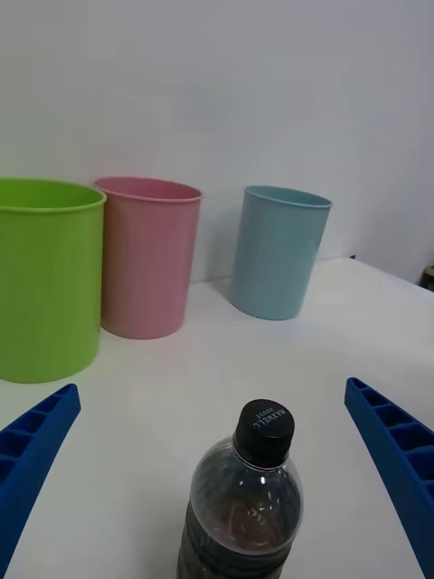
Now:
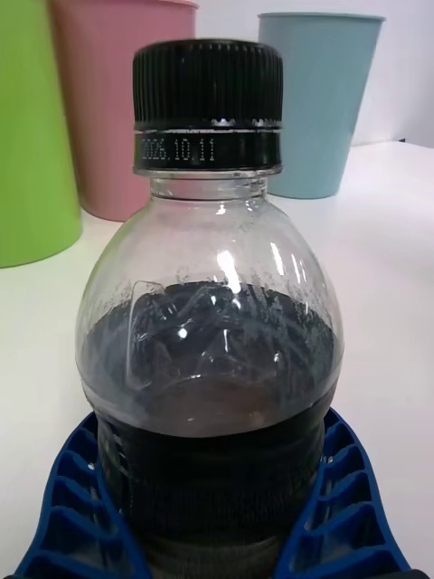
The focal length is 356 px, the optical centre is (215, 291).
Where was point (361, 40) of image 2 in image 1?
[315, 220]
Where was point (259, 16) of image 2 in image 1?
[245, 191]
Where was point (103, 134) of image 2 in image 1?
[126, 278]
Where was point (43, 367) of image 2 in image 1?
[88, 478]
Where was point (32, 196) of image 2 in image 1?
[73, 332]
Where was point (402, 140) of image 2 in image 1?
[353, 257]
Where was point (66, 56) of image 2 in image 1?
[107, 227]
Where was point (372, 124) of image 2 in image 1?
[328, 246]
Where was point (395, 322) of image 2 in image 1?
[333, 444]
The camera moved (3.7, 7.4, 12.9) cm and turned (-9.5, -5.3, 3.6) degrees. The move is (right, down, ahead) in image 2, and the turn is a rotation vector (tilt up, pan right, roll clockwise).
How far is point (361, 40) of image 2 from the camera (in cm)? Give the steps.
Match in image 1: (315, 220)
Lens distortion: small
With the camera's turn undone = (315, 220) rotated by (9.5, 5.3, -3.6) degrees = (351, 145)
Disparity in y = 145 - 40 = 105 px
Pixels from centre = 145 - 291 = -146 px
Depth = (focal length * move down - pixels from centre * move ahead) / disparity = (356 * 7.4 - (-146) * 12.9) / 105 = (2634.4 - (-1883.4)) / 105 = 4517.8 / 105 = 43.0 cm
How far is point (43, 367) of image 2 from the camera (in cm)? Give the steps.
Match in image 1: (88, 478)
Lens distortion: small
With the camera's turn undone = (88, 478) rotated by (9.5, 5.3, -3.6) degrees = (140, 410)
Disparity in x = 140 - 43 = 97 px
Pixels from centre = 140 - 215 = -75 px
Depth = (focal length * move right - pixels from centre * move ahead) / disparity = (356 * 3.7 - (-75) * 12.9) / 97 = (1317.2 - (-967.5)) / 97 = 2284.7 / 97 = 23.6 cm
